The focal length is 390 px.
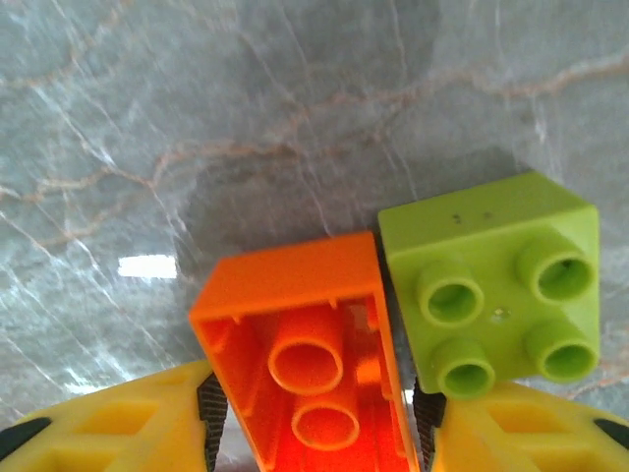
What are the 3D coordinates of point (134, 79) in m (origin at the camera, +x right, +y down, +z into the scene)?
(-0.033, -0.028, 0.069)

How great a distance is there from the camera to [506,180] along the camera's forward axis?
2.84 inches

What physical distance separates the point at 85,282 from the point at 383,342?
2.76 inches

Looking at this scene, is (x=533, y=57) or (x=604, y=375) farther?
(x=604, y=375)

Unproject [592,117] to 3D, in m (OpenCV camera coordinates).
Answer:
(0.049, -0.021, 0.068)

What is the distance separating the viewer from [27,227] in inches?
3.29

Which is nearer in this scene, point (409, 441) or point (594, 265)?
point (594, 265)

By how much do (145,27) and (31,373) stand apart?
3.75 inches

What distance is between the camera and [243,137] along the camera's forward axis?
0.238 ft

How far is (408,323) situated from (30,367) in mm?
101

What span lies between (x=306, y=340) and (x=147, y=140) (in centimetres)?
4.8

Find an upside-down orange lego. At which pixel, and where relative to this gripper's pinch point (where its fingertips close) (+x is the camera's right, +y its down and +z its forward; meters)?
(305, 315), offset (-0.003, -0.021, -0.028)

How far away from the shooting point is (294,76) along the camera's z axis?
0.222 feet

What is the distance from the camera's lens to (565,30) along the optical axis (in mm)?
62

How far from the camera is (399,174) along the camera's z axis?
2.91 inches

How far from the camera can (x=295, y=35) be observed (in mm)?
65

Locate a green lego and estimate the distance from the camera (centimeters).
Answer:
[496, 285], 6.2 centimeters

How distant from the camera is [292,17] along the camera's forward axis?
6.4 cm
